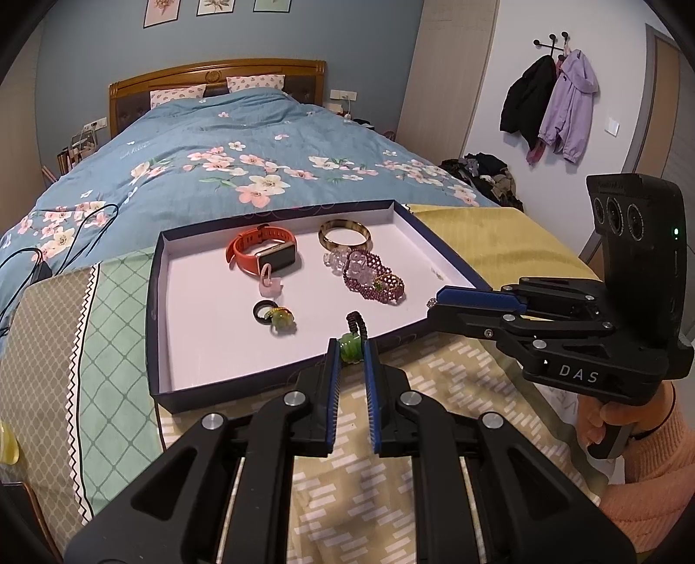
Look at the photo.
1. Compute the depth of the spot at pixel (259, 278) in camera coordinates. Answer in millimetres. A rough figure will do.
The estimated depth of the spot at pixel (259, 278) from the camera is 246 mm.
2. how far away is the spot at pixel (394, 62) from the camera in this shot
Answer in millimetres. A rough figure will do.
The depth of the spot at pixel (394, 62) is 1887 mm.
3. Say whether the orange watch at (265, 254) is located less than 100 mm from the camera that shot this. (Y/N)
N
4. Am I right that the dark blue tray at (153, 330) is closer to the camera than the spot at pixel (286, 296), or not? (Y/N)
Y
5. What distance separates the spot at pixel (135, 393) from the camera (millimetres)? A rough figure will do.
From the lens, the spot at pixel (135, 393) is about 136 mm away.
